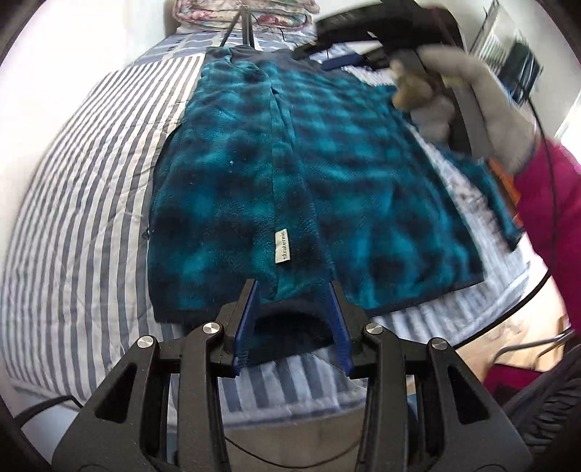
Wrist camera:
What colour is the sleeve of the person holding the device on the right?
The sleeve is a dark pink or magenta colour.
Compare the spot at (200, 215) with the spot at (394, 222): which one is closer to the camera?
Out of the spot at (200, 215) and the spot at (394, 222), closest to the camera is the spot at (200, 215).
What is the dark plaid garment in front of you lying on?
It is lying on a padded surface covered with striped fabric, like an ironing board or a bed.
Is the white label at pixel (281, 245) less than 8 cm away from where the picture was taken?
no
Can you see whether the spot at (179, 255) or the spot at (259, 167) is farther from the camera?
For the spot at (179, 255) versus the spot at (259, 167), the deeper object is the spot at (259, 167).
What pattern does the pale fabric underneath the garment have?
Dark and light stripes.
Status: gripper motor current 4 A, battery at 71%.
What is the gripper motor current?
4 A.
